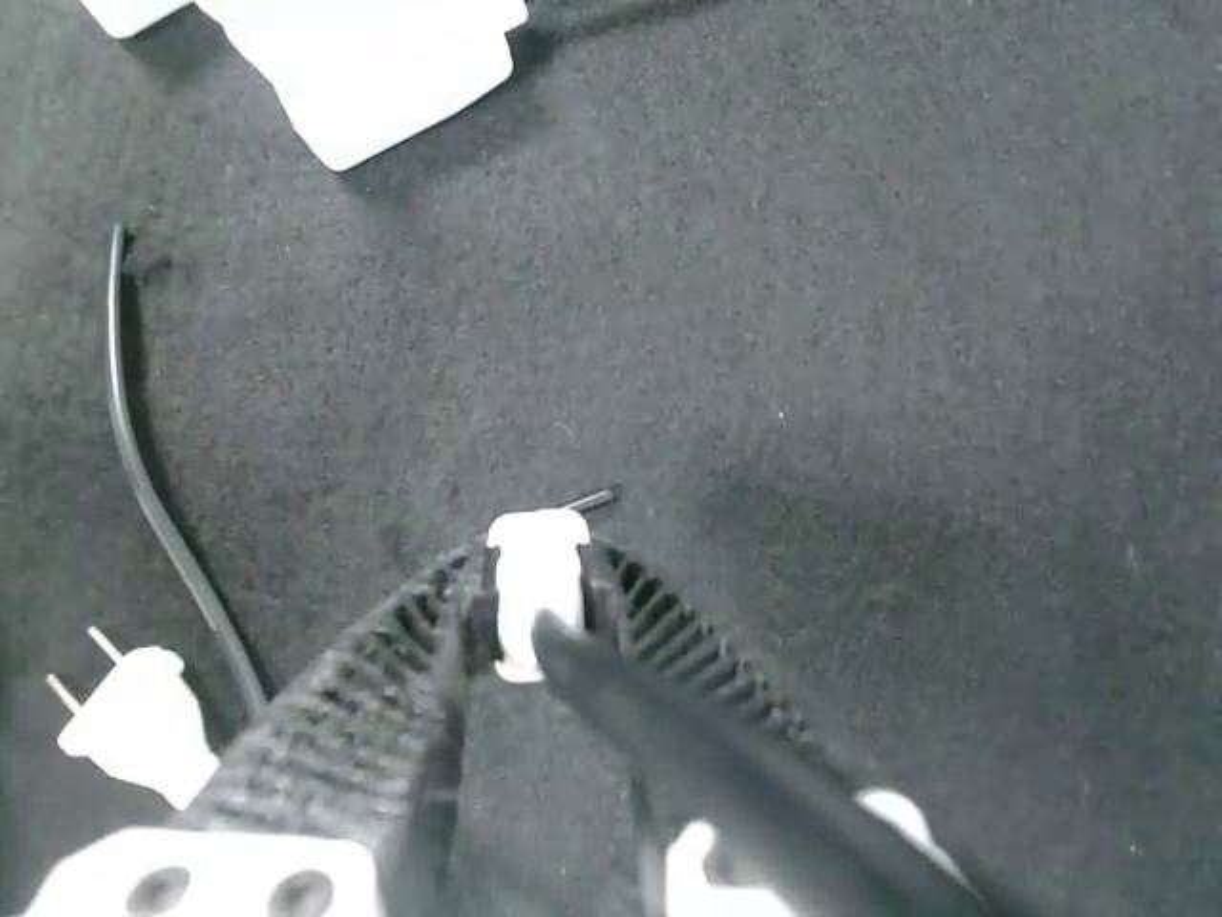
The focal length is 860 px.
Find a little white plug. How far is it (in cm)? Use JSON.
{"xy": [138, 726], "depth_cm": 17.5}
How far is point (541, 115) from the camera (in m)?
0.20
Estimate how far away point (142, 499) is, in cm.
18.9
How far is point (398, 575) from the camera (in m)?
0.18
